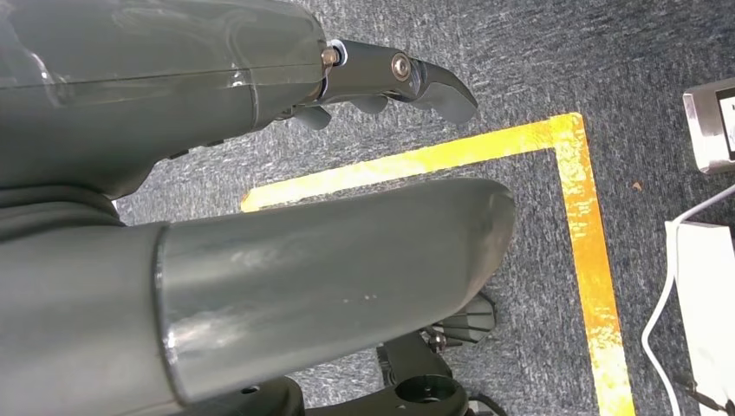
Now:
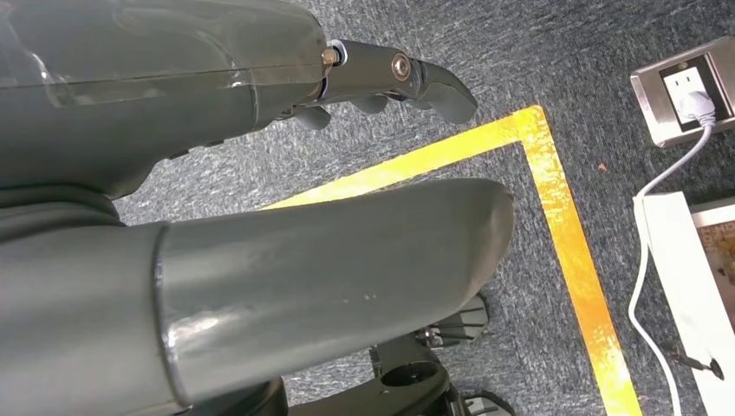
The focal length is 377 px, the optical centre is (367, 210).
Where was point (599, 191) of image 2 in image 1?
[630, 210]
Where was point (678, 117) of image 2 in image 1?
[728, 143]
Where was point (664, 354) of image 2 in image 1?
[673, 385]
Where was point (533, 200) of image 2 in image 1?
[558, 211]
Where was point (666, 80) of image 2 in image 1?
[723, 102]
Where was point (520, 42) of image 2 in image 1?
[568, 43]
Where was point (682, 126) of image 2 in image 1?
[731, 153]
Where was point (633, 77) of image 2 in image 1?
[686, 95]
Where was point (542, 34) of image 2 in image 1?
[593, 37]
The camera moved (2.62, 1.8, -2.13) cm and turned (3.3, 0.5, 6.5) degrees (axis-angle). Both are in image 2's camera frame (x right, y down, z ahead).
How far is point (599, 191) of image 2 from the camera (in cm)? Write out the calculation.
Match in image 1: (630, 210)
Lens distortion: small
Without the rotation = (630, 210) rotated by (-3.3, -0.5, -6.5) degrees = (625, 202)
Disparity in x = 625 - 599 = 26 px
Pixels from centre = 625 - 367 = 258 px
Depth = (focal length * move right - pixels from centre * move ahead) / disparity = (377 * 2.62 - 258 * (-2.13)) / 26 = (987.74 - (-549.54)) / 26 = 1537.28 / 26 = 59.1 cm
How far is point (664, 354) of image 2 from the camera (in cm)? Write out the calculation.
Match in image 1: (673, 385)
Lens distortion: small
Without the rotation = (673, 385) rotated by (-3.3, -0.5, -6.5) degrees = (695, 374)
Disparity in x = 695 - 664 = 31 px
Pixels from centre = 695 - 367 = 328 px
Depth = (focal length * move right - pixels from centre * move ahead) / disparity = (377 * 2.62 - 328 * (-2.13)) / 31 = (987.74 - (-698.64)) / 31 = 1686.38 / 31 = 54.4 cm
